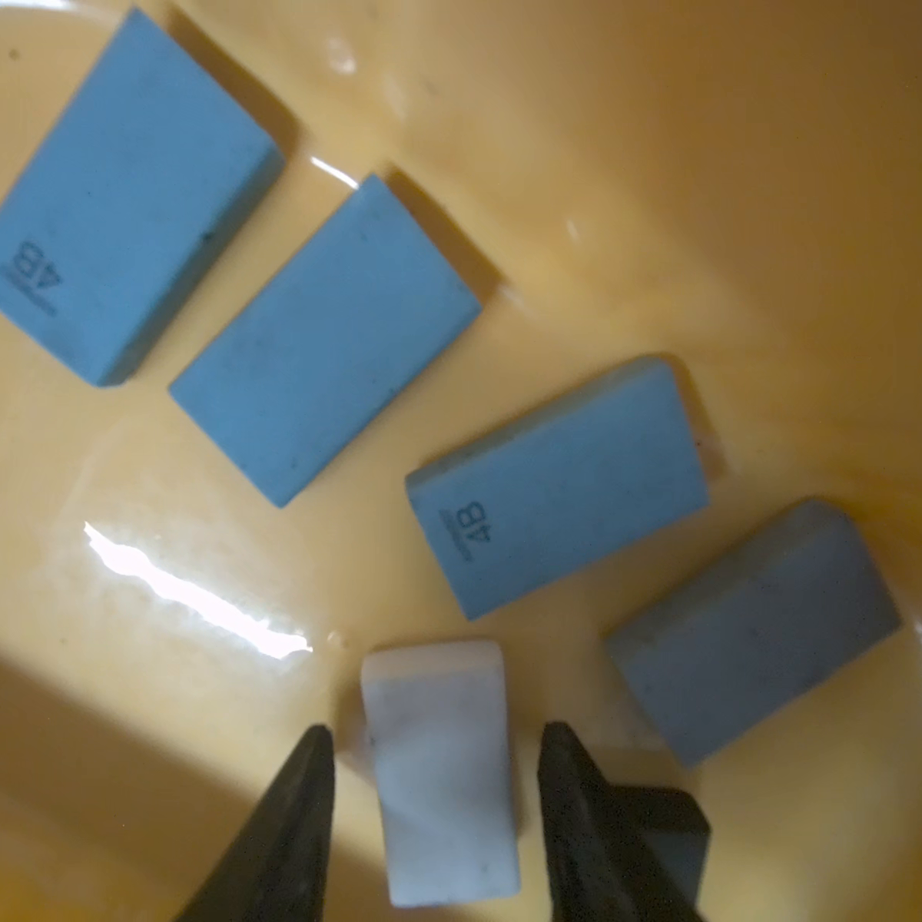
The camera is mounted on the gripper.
Prompt: Suppose the picture is mirrored left-to-right. Is the dark grey eraser near [785, 609] then to the left or right of the white eraser near [432, 689]?
Response: Left

Prompt: Would a small pan to the right move the dark grey eraser near [785, 609] closer to the edge of the picture?
Response: No

